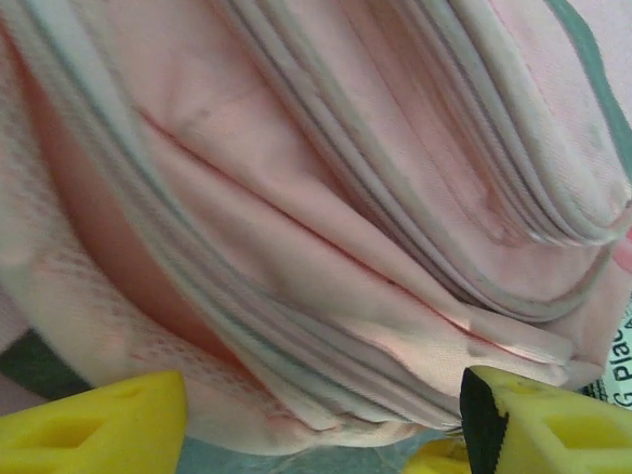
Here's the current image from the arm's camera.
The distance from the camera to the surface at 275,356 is 10 cm.
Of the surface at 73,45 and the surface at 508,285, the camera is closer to the surface at 73,45.
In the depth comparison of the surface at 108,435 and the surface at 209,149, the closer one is the surface at 108,435.
